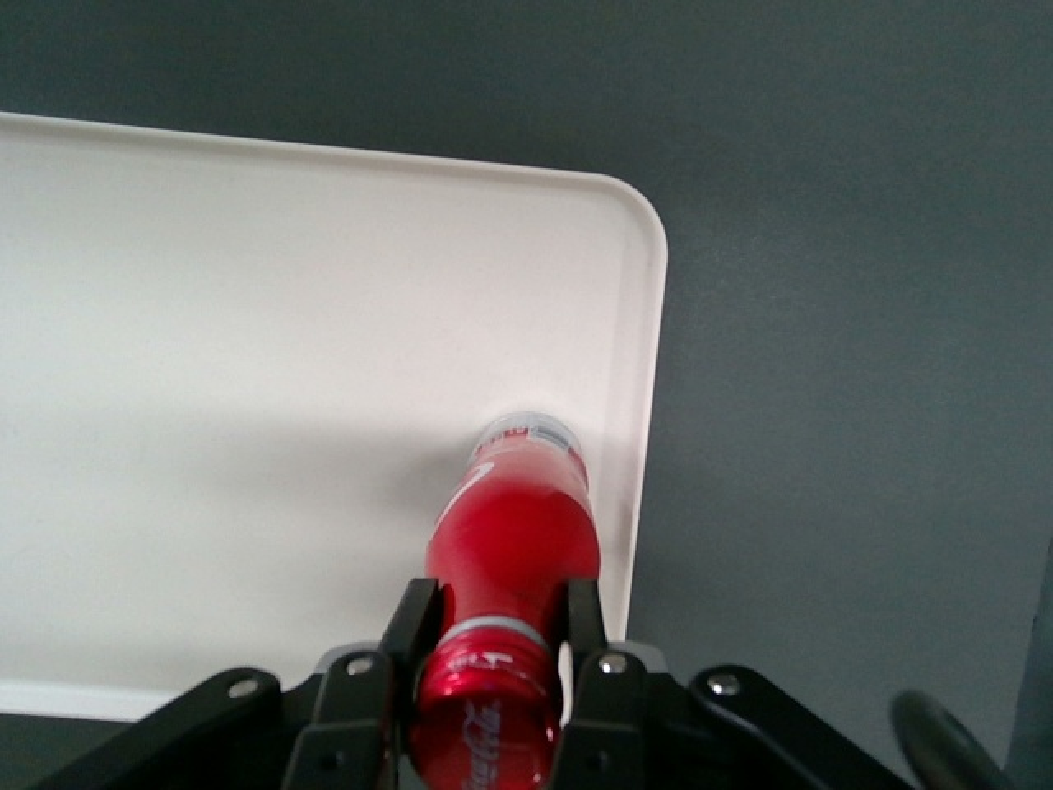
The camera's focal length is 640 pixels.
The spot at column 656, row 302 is 0.000 meters above the table.
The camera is 0.286 meters above the table.
